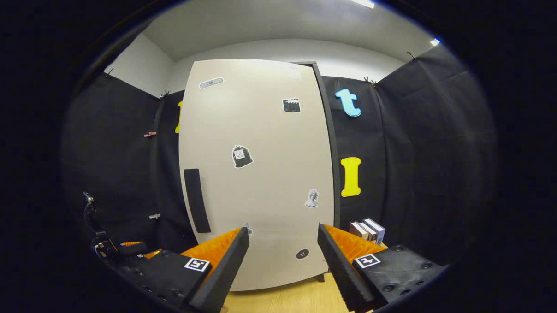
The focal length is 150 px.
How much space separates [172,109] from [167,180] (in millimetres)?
596

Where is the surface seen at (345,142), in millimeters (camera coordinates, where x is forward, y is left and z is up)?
(886, -434, 108)

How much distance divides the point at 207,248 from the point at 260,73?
0.397 meters

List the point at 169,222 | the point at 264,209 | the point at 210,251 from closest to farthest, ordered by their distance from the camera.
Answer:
the point at 210,251 → the point at 264,209 → the point at 169,222

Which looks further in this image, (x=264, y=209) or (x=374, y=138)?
(x=374, y=138)

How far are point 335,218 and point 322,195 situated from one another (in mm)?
87

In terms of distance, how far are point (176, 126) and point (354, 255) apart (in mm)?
1146

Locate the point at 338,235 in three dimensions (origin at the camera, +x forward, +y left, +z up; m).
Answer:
(0.104, -0.053, -0.078)

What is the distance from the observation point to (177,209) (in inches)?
31.23

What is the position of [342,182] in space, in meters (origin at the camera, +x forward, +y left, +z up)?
(0.860, -0.407, -0.187)

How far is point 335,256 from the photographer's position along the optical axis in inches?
2.99

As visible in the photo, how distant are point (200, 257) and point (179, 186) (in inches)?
36.36

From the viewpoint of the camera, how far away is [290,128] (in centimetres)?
32.5

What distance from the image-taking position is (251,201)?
0.961 ft

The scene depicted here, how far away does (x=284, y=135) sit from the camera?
1.052 ft

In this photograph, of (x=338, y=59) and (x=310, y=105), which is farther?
(x=338, y=59)

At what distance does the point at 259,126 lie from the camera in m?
0.307

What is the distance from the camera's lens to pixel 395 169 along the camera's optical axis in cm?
77.1

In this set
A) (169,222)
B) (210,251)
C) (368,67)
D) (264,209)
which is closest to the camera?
(210,251)

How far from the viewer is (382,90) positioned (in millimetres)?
848

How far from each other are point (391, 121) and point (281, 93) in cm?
94.8

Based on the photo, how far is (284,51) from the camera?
108.3 cm

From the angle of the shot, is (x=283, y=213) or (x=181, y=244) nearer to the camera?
(x=283, y=213)
